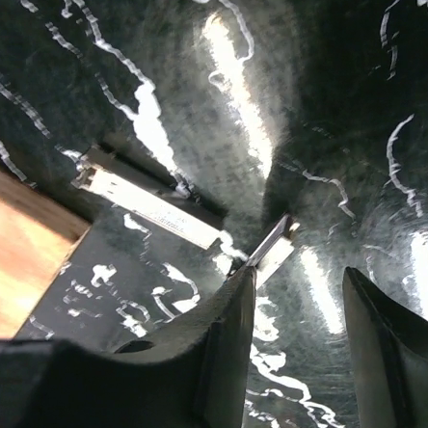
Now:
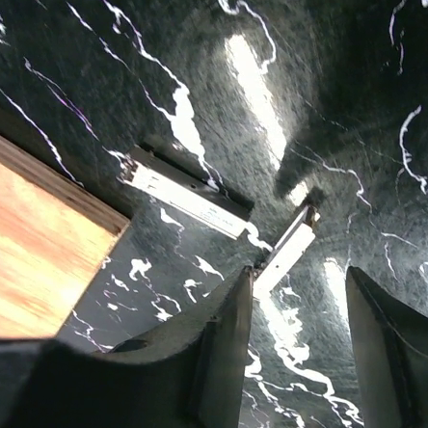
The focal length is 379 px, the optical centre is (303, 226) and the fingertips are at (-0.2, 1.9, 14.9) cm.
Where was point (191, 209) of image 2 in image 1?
[157, 216]
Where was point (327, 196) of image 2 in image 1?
[307, 205]
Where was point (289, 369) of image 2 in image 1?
[264, 376]
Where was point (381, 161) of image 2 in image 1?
[366, 171]
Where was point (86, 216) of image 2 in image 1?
[38, 221]
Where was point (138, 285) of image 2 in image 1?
[101, 292]
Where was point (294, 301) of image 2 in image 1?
[270, 310]
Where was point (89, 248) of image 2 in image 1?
[43, 255]
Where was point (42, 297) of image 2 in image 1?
out of view
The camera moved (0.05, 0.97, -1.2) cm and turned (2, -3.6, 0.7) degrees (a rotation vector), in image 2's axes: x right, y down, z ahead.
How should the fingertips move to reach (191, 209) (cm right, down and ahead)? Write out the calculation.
Same point in image 1: (157, 216)
Lens distortion: small
With the camera's turn undone = (157, 216) rotated by (-2, 3.6, -0.7) degrees = (184, 231)
Shift in y = 231 − 209 = 22 px
Pixels from centre = 231 − 226 = 5 px
Depth = (focal length × move down − pixels from centre × move ahead) ÷ shift = (379 × 0.97 − 5 × (-1.2)) ÷ 22 = (367.63 − (-6)) ÷ 22 = 373.63 ÷ 22 = 17.0 cm
Right of the camera = (x − centre x) × depth ÷ focal length = (191 − 303) × 17.0 ÷ 379 = -5.0 cm
Down from the camera = (y − centre y) × depth ÷ focal length = (209 − 226) × 17.0 ÷ 379 = -0.8 cm
From the fingertips = (right, down, depth) − fingertips = (-5.0, -0.8, 17.0) − (-0.2, 1.9, 14.9) = (-4.8, -2.7, 2.1) cm
Would the fingertips close on that exact spot? no
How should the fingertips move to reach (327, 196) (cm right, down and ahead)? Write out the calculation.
Same point in image 1: (307, 205)
Lens distortion: small
With the camera's turn undone = (307, 205) rotated by (-2, 3.6, -0.7) degrees = (331, 218)
Shift in y = 218 − 196 = 22 px
Pixels from centre = 218 − 226 = -8 px
Depth = (focal length × move down − pixels from centre × move ahead) ÷ shift = (379 × 0.97 − (-8) × (-1.2)) ÷ 22 = (367.63 − 9.6) ÷ 22 = 358.03 ÷ 22 = 16.3 cm
Right of the camera = (x − centre x) × depth ÷ focal length = (327 − 303) × 16.3 ÷ 379 = 1.0 cm
Down from the camera = (y − centre y) × depth ÷ focal length = (196 − 226) × 16.3 ÷ 379 = -1.3 cm
From the fingertips = (right, down, depth) − fingertips = (1.0, -1.3, 16.3) − (-0.2, 1.9, 14.9) = (1.2, -3.2, 1.4) cm
Would the fingertips close on that exact spot? no
